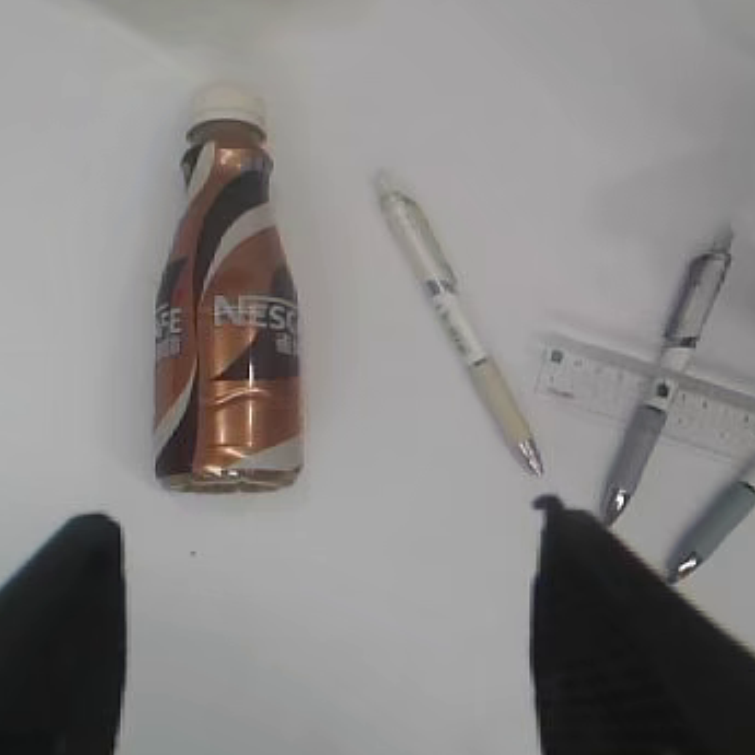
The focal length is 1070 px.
<question>quick check: the ruler at column 727, row 423 left or right of the tool tip</question>
<answer>Right</answer>
<question>How much left-right adjustment before the fingers are lined up with the bottle at column 226, row 303, in centimetres? A rough figure will do.</question>
<answer>Left by 4 cm</answer>
<question>The pen at column 405, row 219: nearer than 17 cm to the end effector's fingertips?</question>
<answer>Nope</answer>
<question>How far away along the pointing direction is the ruler at column 727, row 423 from the gripper fingertips, in centimetres? A rough figure will do.</question>
<answer>33 cm</answer>
<question>Forward distance along the gripper's pointing direction, fingertips to the bottle at column 226, row 303, in centimetres? A rough figure will do.</question>
<answer>28 cm</answer>
